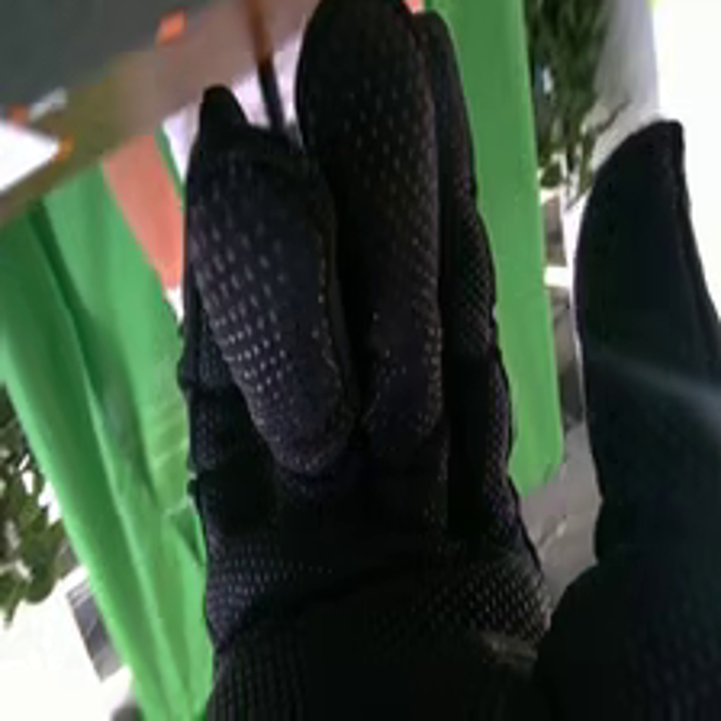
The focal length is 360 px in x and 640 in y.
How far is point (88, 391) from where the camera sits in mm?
1381

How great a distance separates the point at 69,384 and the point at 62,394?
1.11 inches

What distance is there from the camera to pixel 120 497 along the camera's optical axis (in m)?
1.400

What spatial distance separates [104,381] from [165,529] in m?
0.401

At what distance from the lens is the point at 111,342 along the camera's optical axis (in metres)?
1.349

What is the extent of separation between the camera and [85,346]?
1366 millimetres

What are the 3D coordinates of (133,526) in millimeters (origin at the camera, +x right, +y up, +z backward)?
(-911, -374, -1425)

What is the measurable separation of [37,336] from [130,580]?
2.058ft

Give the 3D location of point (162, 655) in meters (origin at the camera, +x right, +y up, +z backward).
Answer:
(-0.852, -0.707, -1.525)

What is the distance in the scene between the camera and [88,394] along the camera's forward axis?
1.381m

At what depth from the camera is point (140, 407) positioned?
138.0cm

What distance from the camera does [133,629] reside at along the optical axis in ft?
4.892

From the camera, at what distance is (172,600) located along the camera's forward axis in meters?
1.509

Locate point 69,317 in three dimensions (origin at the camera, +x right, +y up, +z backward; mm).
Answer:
(-1111, 87, -1357)

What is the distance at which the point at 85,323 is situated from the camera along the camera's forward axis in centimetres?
134.8
